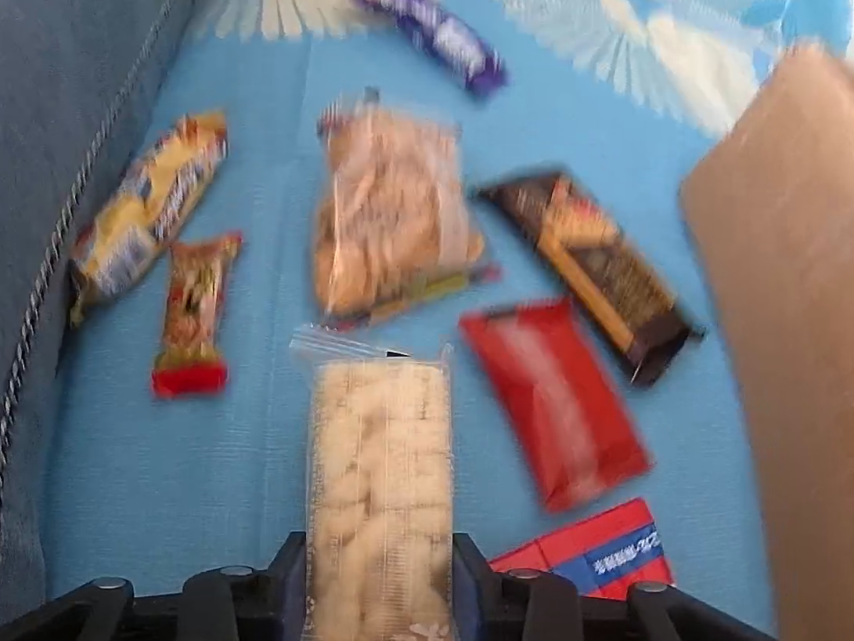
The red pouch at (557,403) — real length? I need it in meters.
0.079

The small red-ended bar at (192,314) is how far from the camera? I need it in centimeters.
19.5

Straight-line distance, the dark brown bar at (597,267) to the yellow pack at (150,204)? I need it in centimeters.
18.7

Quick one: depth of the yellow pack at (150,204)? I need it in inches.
8.2

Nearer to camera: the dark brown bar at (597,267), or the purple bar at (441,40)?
dark brown bar

